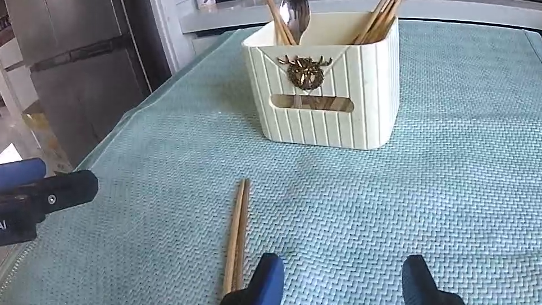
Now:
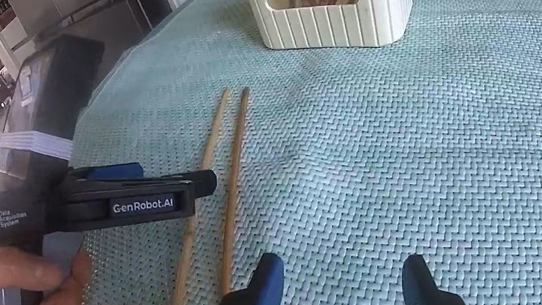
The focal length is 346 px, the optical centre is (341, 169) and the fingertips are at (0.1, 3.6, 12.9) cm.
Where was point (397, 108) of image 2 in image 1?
[381, 215]
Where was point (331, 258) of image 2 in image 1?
out of view
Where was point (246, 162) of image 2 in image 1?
[249, 253]
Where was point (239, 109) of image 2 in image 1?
[241, 200]
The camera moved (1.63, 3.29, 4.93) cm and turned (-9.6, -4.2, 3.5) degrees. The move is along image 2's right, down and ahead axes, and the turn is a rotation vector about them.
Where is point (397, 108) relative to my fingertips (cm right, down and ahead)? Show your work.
In image 1: (381, 215)
Lens distortion: small
Without the rotation = (381, 215) rotated by (9.6, 4.2, -3.5) degrees = (408, 154)
Disparity in y = 154 − 108 = 46 px
Pixels from centre = 154 − 169 = -15 px
Depth = (focal length × move down − pixels from centre × move ahead) ÷ disparity = (346 × 3.29 − (-15) × 4.93) ÷ 46 = (1138.34 − (-73.95)) ÷ 46 = 1212.29 ÷ 46 = 26.4 cm
Right of the camera ≈ 4.4 cm
Down from the camera ≈ -4.8 cm
Offset = (right, down, depth) − fingertips = (4.4, -4.8, 26.4) − (0.1, 3.6, 12.9) = (4.3, -8.4, 13.5) cm
Is that point where the fingertips would close? no
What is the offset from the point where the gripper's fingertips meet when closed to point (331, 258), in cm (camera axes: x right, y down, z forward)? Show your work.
In image 1: out of view, so can't triangulate
Estimated depth ≈ 19.1 cm
Right of the camera = (x − centre x) × depth ÷ focal length = (331 − 341) × 19.1 ÷ 346 = -0.6 cm
Down from the camera = (y − centre y) × depth ÷ focal length = (258 − 169) × 19.1 ÷ 346 = 4.9 cm
Offset = (right, down, depth) − fingertips = (-0.6, 4.9, 19.1) − (0.1, 3.6, 12.9) = (-0.7, 1.3, 6.2) cm
Is that point where the fingertips would close? no
